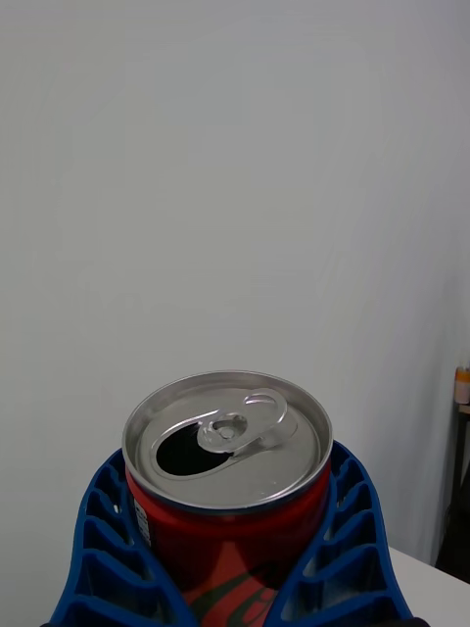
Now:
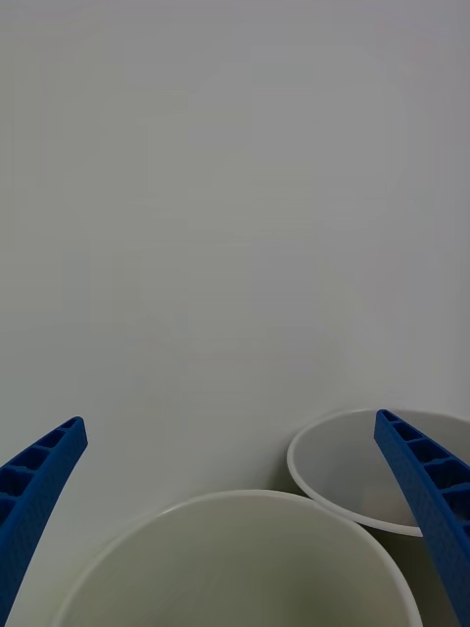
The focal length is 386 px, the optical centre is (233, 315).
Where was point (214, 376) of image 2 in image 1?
out of view
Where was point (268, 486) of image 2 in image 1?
out of view
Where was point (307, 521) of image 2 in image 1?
out of view
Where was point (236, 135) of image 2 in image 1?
out of view
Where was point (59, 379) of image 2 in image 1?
out of view
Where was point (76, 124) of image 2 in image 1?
out of view
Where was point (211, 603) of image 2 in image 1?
out of view
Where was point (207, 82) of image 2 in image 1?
out of view
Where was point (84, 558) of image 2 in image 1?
out of view
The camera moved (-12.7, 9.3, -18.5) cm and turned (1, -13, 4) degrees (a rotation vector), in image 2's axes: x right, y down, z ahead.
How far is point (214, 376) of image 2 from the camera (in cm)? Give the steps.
In image 1: out of view, so can't triangulate
Estimated depth ~ 33.9 cm
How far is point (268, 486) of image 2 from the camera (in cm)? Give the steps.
In image 1: out of view, so can't triangulate
Estimated depth ~ 38.8 cm
